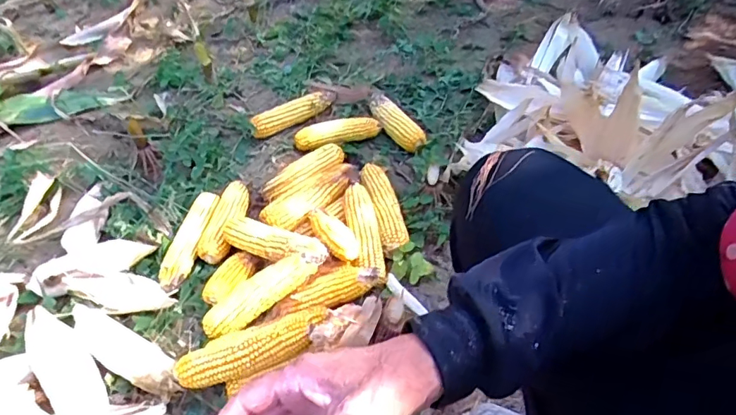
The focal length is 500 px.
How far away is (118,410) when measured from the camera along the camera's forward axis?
67.5 centimetres

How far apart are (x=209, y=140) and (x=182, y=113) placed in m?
0.148

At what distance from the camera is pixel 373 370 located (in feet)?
0.950

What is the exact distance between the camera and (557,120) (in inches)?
36.05

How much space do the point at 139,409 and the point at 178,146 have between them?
1.732 feet

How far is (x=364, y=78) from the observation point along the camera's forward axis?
3.951ft

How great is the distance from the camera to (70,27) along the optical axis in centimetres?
157.0

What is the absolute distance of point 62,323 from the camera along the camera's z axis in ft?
2.551

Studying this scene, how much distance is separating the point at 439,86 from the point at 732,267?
3.095 feet

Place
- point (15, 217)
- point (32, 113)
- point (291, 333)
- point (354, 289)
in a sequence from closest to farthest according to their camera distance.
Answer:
point (291, 333), point (354, 289), point (15, 217), point (32, 113)

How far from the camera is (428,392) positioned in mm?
293

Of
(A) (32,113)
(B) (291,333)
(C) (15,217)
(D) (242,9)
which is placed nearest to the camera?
(B) (291,333)

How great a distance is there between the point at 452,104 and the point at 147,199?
68.2 centimetres

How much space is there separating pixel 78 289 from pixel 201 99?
549mm

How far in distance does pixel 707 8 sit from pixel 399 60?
0.786 metres

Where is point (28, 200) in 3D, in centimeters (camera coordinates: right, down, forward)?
(-68.4, -1.3, 100.2)

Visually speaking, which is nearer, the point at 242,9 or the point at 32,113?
the point at 32,113

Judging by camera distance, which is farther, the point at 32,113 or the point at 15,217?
the point at 32,113

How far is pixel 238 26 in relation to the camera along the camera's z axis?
139.0 cm

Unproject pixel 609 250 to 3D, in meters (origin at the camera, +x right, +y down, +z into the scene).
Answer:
(0.161, 0.029, 0.333)

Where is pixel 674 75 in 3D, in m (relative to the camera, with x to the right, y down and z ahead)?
(0.678, -0.291, 1.100)

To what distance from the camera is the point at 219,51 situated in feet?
4.539

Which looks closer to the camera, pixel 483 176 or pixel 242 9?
pixel 483 176
